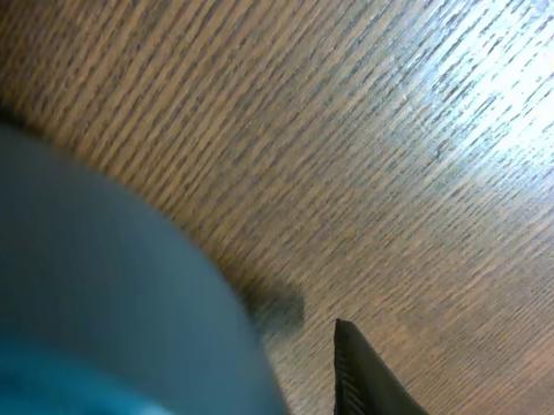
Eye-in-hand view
The surface at (279, 264) is more remote from the camera than the surface at (146, 301) by 2.9 cm.
The z-distance from the camera to the surface at (281, 370) is 11.6 cm.
The surface at (366, 249) lies at roughly 10.1 cm from the camera.
The actual distance between the surface at (506, 27) and the surface at (279, 264) is close to 7.5 cm.
The surface at (506, 27) lies at roughly 8.2 cm from the camera.
